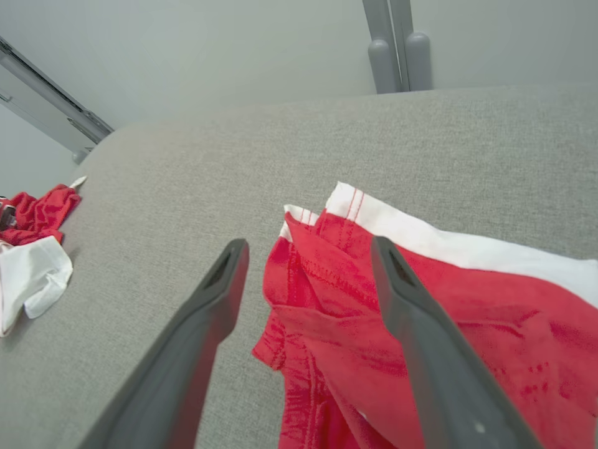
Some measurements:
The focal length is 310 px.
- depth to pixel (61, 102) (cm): 98.9
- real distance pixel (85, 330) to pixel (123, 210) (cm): 14.3
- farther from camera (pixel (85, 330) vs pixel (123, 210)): pixel (123, 210)
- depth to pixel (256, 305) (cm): 23.3
